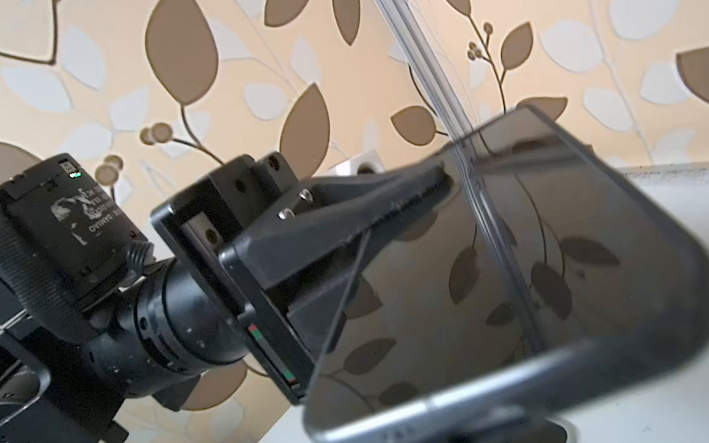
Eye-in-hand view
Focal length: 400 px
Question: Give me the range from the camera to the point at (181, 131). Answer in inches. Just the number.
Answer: 24.8

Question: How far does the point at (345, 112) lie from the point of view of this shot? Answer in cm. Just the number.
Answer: 73.0

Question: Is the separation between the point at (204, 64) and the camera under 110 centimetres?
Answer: yes

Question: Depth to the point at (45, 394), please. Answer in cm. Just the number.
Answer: 19.3

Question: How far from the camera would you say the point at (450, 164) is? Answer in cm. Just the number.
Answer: 15.9

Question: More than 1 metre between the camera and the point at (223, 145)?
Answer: no

